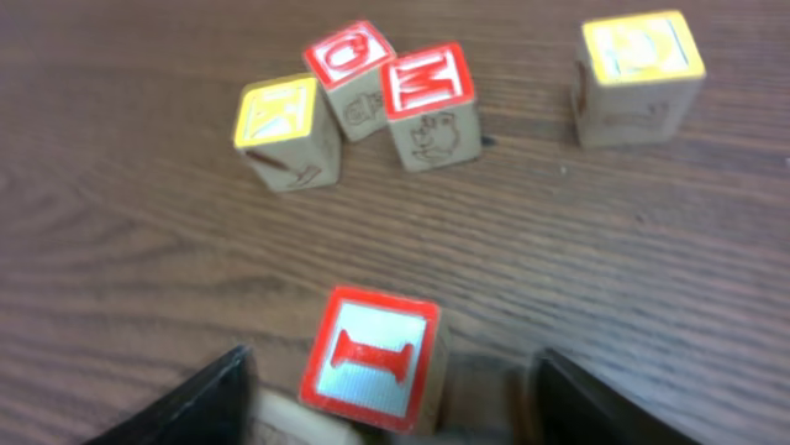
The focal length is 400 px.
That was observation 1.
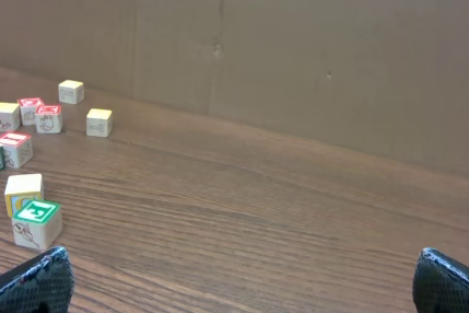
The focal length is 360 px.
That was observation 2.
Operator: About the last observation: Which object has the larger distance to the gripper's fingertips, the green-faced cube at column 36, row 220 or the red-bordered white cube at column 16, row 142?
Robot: red-bordered white cube
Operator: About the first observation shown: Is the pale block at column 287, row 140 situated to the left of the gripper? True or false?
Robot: True
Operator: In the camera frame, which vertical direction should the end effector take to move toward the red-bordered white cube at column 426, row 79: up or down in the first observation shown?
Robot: up
